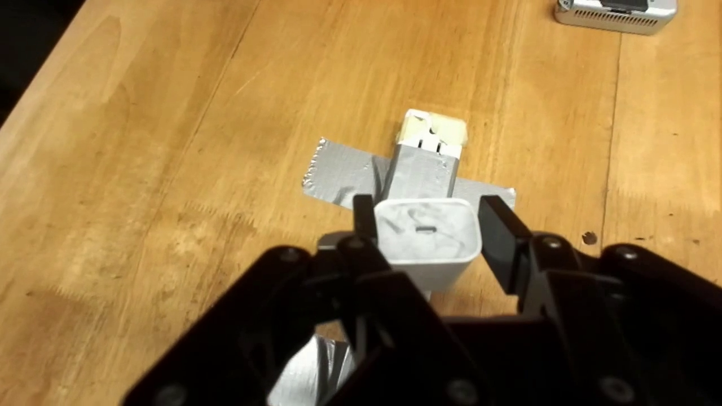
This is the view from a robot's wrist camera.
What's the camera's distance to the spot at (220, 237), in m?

Approx. 0.291 meters.

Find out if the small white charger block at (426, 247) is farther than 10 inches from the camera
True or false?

False.

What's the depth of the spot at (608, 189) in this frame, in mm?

Approx. 300 millimeters.

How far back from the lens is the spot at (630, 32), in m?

Approx. 0.349 meters.

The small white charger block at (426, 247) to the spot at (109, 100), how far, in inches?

Approx. 12.0 inches.

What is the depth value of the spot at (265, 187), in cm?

Approx. 30.4 centimeters.

